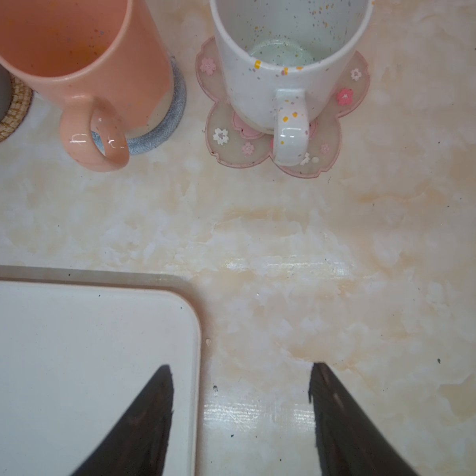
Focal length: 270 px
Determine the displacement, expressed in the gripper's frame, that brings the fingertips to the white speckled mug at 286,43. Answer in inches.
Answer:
right by 2 inches, up by 5 inches, forward by 8 inches
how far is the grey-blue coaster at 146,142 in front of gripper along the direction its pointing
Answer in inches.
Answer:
approx. 7 inches
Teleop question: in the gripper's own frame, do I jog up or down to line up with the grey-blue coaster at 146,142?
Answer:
up
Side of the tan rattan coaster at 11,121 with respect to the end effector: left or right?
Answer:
left
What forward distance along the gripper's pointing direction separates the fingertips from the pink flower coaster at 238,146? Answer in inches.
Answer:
approx. 7 inches
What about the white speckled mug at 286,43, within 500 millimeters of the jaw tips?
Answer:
yes
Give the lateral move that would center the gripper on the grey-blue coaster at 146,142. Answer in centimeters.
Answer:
left by 8 centimeters
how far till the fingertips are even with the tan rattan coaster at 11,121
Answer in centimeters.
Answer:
approx. 20 centimeters
